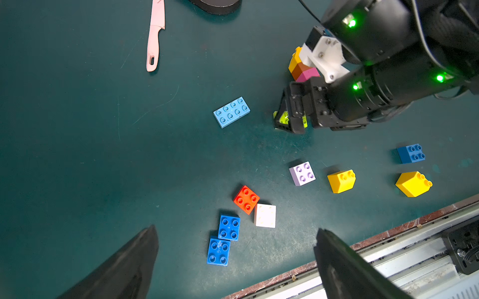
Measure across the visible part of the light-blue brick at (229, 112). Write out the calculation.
Actual size ≈ 6.3 cm
Opposite edges: (217, 120), (246, 103)
Size in the image = √((246 - 217)² + (120 - 103)²) = 34 px
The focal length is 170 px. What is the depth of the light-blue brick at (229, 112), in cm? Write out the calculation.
Distance = focal length · actual size / size in the image = 170 · 6.3 / 34 = 31.5 cm
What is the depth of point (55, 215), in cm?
24.9
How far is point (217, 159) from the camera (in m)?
0.296
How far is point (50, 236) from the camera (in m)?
0.243
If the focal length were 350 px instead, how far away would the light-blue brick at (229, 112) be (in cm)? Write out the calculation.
Distance = focal length · actual size / size in the image = 350 · 6.3 / 34 = 64.9 cm
